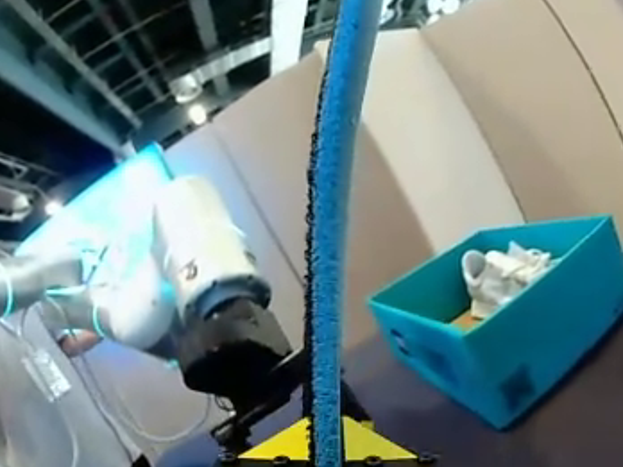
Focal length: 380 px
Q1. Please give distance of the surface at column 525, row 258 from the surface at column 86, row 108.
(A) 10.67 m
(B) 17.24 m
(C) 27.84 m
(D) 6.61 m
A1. D

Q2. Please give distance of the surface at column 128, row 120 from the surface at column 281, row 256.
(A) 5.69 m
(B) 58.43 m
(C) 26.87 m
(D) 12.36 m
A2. A

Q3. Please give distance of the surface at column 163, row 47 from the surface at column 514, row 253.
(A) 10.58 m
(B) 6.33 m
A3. B

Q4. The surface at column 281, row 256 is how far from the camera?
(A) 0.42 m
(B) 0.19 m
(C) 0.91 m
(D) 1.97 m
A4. D

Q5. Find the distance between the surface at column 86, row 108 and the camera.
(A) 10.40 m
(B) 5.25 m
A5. B

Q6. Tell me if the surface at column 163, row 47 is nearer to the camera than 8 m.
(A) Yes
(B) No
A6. A

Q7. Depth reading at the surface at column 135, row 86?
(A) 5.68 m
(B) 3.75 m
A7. A

